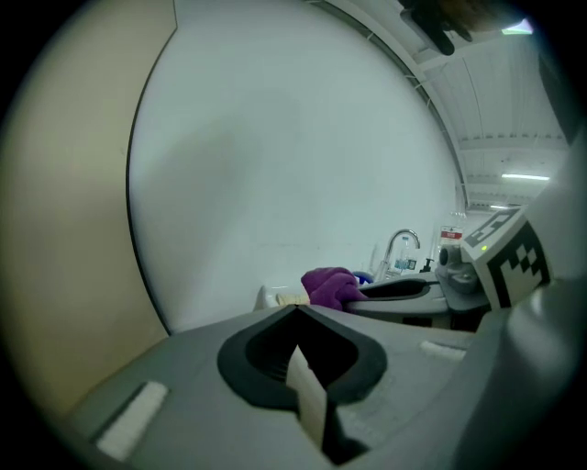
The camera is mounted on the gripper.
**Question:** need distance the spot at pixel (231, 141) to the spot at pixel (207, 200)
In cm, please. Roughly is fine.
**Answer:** 17 centimetres

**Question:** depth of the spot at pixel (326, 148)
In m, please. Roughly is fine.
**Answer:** 0.41 metres

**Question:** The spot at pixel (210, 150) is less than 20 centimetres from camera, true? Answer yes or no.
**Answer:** No

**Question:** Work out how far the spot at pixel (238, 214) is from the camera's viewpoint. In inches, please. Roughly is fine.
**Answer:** 13 inches

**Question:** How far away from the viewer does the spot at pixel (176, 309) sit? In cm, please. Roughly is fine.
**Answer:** 29 centimetres

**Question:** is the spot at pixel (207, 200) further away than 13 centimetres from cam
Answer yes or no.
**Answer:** Yes

